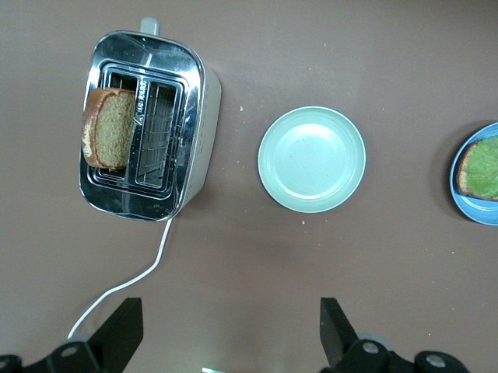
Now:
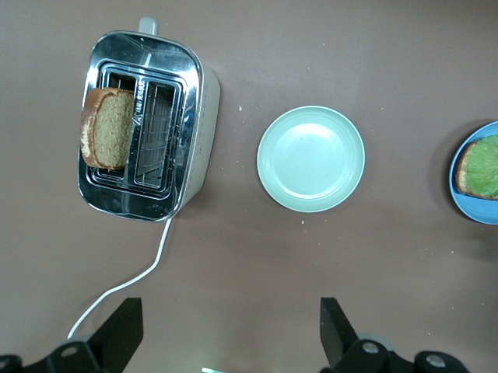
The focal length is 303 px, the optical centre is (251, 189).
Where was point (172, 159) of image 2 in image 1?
[173, 159]
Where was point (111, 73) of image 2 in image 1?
[113, 73]
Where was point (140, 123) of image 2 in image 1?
[141, 123]
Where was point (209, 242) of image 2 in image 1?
[210, 242]
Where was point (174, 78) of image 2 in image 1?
[176, 79]
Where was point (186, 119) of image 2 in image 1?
[187, 119]
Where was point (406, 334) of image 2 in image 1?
[406, 335]
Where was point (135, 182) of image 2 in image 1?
[136, 182]
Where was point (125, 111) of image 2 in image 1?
[127, 111]
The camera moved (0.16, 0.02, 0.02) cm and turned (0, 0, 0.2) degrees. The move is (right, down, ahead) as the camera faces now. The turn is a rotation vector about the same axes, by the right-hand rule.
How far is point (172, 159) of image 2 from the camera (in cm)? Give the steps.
In image 1: (173, 159)
Lens distortion: small
With the camera's turn undone = (173, 159) rotated by (0, 0, -0.2) degrees = (173, 159)
Parallax in x = 173 - 172 = 1 px, too small to triangulate
Depth by eye ~ 40.4 cm
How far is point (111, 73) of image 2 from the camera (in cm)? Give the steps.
In image 1: (113, 73)
Lens distortion: small
With the camera's turn undone = (113, 73) rotated by (0, 0, -0.2) degrees = (113, 73)
Parallax in x = 113 - 111 = 2 px, too small to triangulate
Depth by eye ~ 38.3 cm
